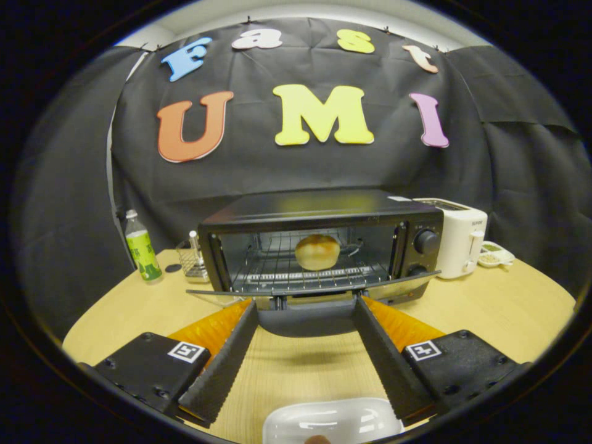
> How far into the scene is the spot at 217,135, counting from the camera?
57.7 cm
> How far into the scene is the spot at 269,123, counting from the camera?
58.8 cm
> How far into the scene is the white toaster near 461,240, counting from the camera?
27.5 cm
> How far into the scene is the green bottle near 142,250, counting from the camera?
35.4 cm
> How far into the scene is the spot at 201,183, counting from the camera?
59.4 cm
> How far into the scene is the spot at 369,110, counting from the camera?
59.4 cm
